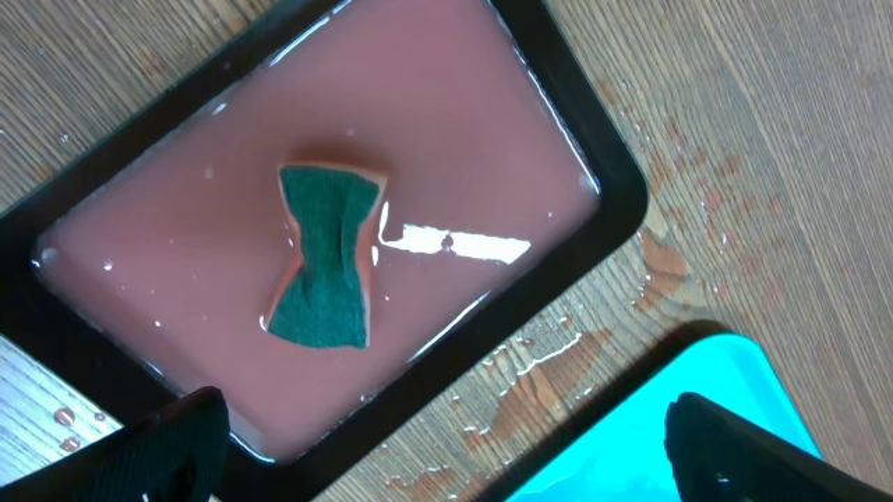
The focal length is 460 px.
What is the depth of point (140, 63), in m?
0.209
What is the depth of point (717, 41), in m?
0.272
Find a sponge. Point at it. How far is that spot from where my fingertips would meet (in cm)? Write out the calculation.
Where the fingertips would meet: pixel (443, 413), depth ≈ 9.5 cm
Sponge: pixel (317, 318), depth ≈ 22.3 cm
Forward = object depth - fingertip depth = 22.3 - 9.5 = 12.8 cm
Right of the fingertips ≈ -6.3 cm
Down from the fingertips ≈ -0.1 cm
Distance = √(forward² + right² + down²) = √(12.8² + (-6.3)² + (-0.1)²) = 14.3 cm
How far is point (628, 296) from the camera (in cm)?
29.8
